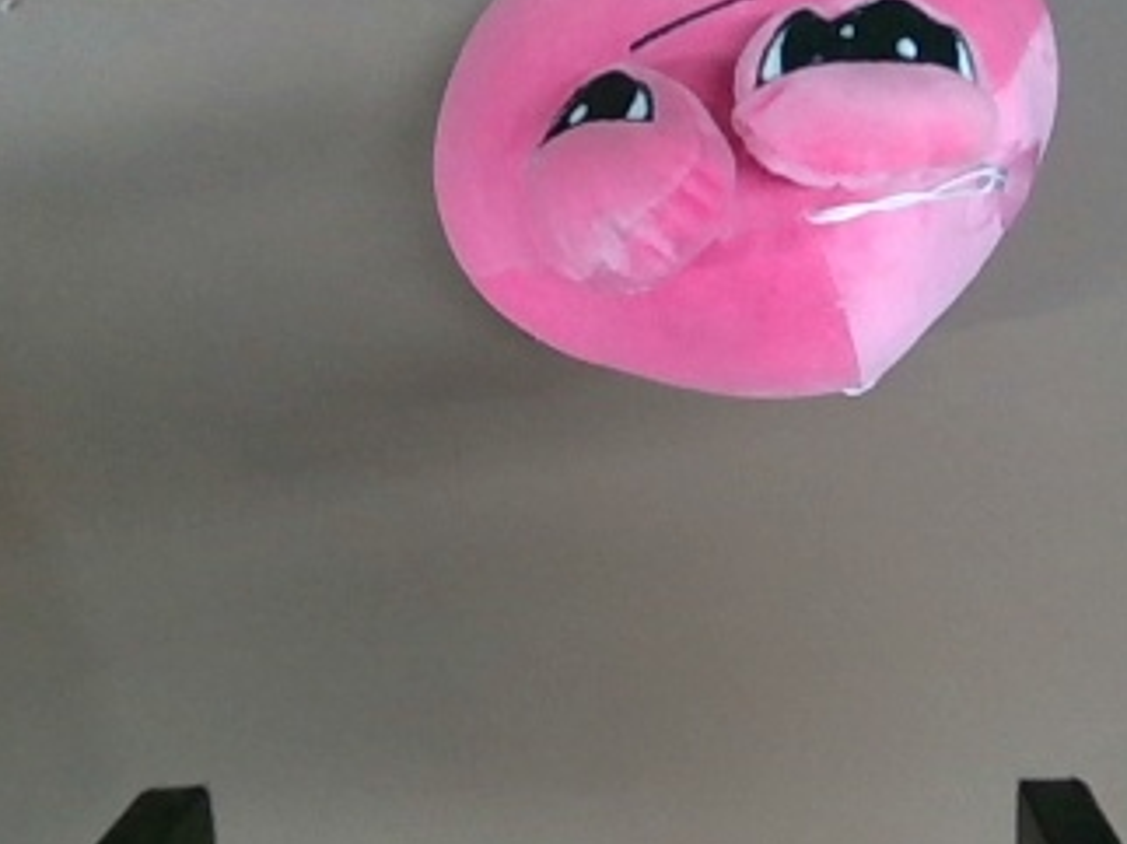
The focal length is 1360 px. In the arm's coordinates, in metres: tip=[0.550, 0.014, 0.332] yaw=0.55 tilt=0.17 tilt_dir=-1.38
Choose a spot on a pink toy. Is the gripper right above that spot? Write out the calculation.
Pink toy: pixel (754, 124)
Where the gripper would land: (705, 331)
Gap right in the image: about 0.014 m
Gap up in the image: about 0.059 m
Image right, in the arm's axes = (cos(yaw), sin(yaw)) = (cos(0.55), sin(0.55)) = (0.853, 0.523)
Image up, in the arm's axes = (-sin(yaw), cos(yaw)) = (-0.523, 0.853)
Move = gap right * image right + gap up * image up = 0.014 * (0.853, 0.523) + 0.059 * (-0.523, 0.853) = (-0.019, 0.058) m
New position = tip + move = (0.550, 0.014) + (-0.019, 0.058) = (0.531, 0.072) m
Length of the move = sqrt((-0.019)^2 + 0.058^2) = 0.061 m
Lined up (within 0.02 m)? 0.061 >= 0.02, so no
